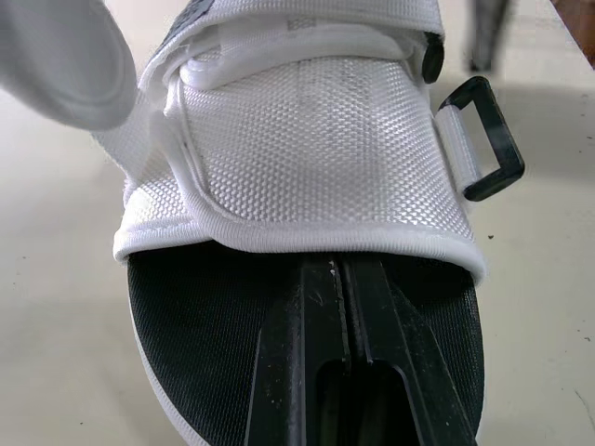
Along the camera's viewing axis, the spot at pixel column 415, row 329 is 6.4 cm out.
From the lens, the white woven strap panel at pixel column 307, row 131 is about 8.6 cm away.
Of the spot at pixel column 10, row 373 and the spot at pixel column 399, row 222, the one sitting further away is the spot at pixel column 10, row 373.
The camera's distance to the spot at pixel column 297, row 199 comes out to 7.9 cm.
